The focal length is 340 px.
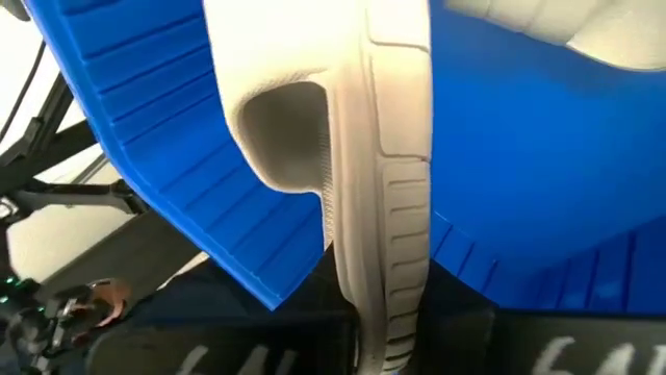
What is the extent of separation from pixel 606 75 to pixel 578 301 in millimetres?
177

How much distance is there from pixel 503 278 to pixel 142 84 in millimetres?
406

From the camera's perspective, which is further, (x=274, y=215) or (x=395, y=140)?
(x=274, y=215)

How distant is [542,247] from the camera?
1.089 feet

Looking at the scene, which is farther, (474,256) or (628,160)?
(474,256)

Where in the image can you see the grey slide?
(311, 115)

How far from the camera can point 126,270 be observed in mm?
1906

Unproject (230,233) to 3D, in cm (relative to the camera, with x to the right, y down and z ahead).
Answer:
(-10.6, 4.5, 32.9)

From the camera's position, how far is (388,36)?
62mm

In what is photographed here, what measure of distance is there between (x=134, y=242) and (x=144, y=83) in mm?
2039

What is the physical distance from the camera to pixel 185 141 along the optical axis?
1.171 ft

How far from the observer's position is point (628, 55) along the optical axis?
0.667 feet

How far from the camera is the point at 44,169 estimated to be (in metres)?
0.521

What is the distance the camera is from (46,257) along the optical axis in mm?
1775

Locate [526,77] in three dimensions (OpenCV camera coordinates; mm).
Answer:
(140, -82, 251)

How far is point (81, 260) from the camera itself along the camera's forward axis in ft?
6.138

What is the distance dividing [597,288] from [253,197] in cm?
31.9

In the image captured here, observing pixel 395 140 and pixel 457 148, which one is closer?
pixel 395 140
